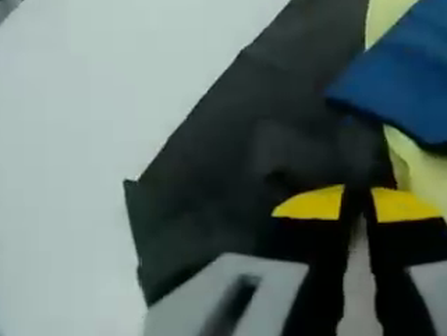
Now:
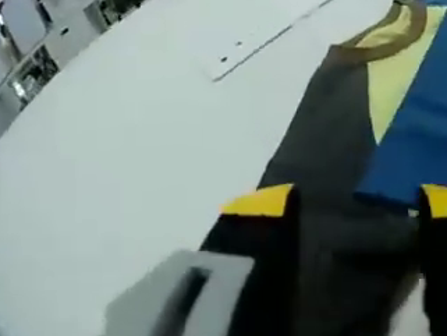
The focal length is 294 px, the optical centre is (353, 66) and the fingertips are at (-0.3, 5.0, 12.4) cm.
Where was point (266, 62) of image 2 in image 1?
out of view
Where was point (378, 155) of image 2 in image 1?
[362, 63]
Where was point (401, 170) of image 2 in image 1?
[384, 85]
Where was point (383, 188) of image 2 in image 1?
[359, 98]
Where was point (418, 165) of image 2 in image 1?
[407, 82]
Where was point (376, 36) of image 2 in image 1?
out of view
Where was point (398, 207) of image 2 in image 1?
[373, 119]
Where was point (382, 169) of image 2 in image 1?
[362, 78]
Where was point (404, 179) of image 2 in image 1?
[386, 94]
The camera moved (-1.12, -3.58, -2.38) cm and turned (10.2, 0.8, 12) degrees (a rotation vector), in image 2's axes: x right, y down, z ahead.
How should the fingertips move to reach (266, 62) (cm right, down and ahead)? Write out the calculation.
In image 1: out of view, so can't triangulate
Depth by eye ~ 33.9 cm
Right of the camera ~ -10.4 cm
Down from the camera ~ -0.5 cm
From the fingertips = (right, down, depth) - fingertips = (-10.4, -0.5, 33.9) - (-0.3, 5.0, 12.4) = (-10.1, -5.5, 21.5) cm
Between the fingers? no
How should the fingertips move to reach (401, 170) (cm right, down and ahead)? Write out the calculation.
In image 1: (384, 85)
Lens distortion: too large to triangulate
Depth by eye ~ 19.4 cm
Right of the camera ~ 3.3 cm
Down from the camera ~ 7.3 cm
From the fingertips = (right, down, depth) - fingertips = (3.3, 7.3, 19.4) - (-0.3, 5.0, 12.4) = (3.6, 2.3, 7.0) cm
Between the fingers? no
